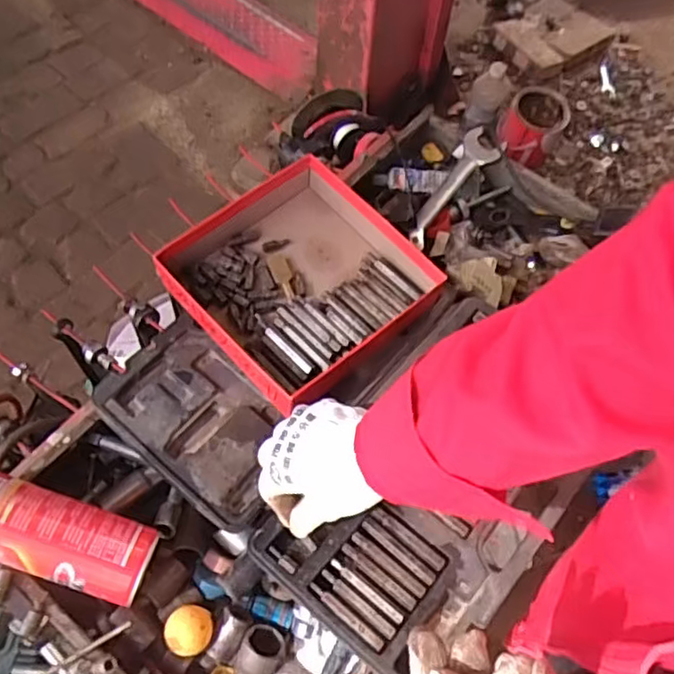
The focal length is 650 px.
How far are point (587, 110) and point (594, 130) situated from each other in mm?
70

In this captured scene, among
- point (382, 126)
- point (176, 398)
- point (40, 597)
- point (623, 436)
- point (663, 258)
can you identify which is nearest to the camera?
point (663, 258)

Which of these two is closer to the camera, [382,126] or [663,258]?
[663,258]

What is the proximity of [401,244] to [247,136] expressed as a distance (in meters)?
1.117

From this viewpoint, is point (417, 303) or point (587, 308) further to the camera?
point (417, 303)

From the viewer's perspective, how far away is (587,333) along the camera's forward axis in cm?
35.5

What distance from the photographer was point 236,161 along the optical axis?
1.592 meters

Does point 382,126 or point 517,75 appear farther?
point 517,75

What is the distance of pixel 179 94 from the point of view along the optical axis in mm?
1668

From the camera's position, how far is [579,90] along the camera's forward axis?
179.3 centimetres

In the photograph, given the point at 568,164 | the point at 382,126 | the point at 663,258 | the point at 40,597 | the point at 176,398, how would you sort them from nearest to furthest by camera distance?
the point at 663,258 < the point at 40,597 < the point at 176,398 < the point at 382,126 < the point at 568,164

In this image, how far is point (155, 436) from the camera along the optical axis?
585mm

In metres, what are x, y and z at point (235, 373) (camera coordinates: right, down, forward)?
(-0.097, 0.036, 0.624)

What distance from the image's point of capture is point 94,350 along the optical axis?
682mm

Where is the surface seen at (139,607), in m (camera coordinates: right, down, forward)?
(-0.170, 0.233, 0.560)

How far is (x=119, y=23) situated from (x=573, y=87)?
1.244 m

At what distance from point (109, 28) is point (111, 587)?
1.644 metres

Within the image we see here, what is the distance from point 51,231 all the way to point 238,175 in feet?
1.482

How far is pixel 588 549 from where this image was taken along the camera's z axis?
0.502 m

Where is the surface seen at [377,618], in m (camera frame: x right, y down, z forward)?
(0.032, 0.222, 0.513)

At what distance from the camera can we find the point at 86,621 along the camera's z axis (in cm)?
55.7

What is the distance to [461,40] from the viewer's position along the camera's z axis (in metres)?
1.793

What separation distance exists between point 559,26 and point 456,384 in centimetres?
179.8
